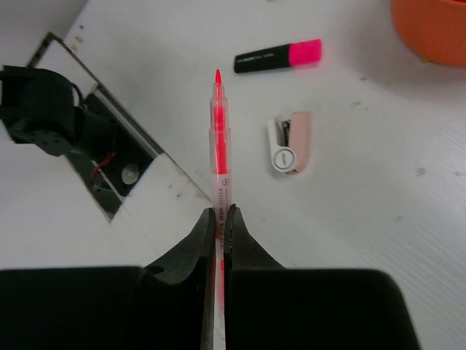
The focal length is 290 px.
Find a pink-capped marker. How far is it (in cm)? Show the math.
Position in the image: (304, 52)
Endpoints: (234, 65), (321, 50)
Apparent size = sqrt((321 - 234)^2 + (65 - 50)^2) = 88 px
Physical size ≈ 10.3 cm
Depth = focal length * physical size / apparent size = 290 * 10.3 / 88 = 33.9 cm
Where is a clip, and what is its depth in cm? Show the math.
Position in the image: (288, 135)
Endpoints: (269, 142), (309, 142)
Apparent size = 309 - 269 = 40 px
Physical size ≈ 4.1 cm
Depth = focal length * physical size / apparent size = 290 * 4.1 / 40 = 29.7 cm
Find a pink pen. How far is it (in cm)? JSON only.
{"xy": [219, 133], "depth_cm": 12.5}
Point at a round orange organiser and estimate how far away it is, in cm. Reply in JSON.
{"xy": [431, 25], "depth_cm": 21.0}
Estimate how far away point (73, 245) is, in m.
0.435
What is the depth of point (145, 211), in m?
0.385
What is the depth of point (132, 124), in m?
0.430
